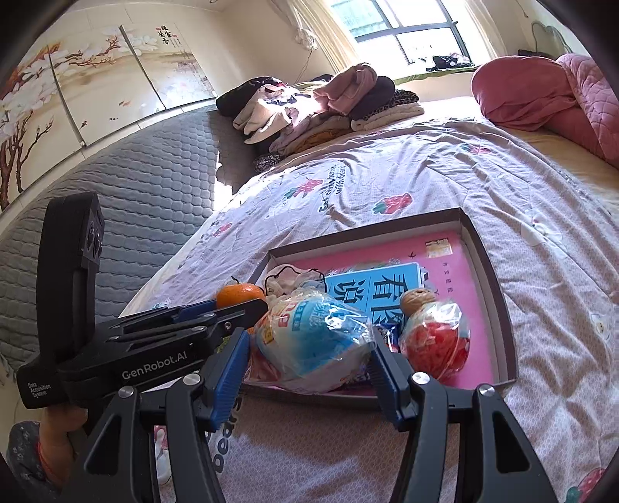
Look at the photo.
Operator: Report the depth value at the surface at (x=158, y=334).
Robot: Close to 0.106 meters.
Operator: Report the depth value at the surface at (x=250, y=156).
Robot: Close to 1.262 meters.
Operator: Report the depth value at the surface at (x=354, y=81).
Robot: Close to 0.861 meters.
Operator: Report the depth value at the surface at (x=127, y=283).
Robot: Close to 0.632 meters.
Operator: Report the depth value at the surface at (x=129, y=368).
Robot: Close to 0.075 meters.
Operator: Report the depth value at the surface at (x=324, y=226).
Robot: Close to 0.429 meters.
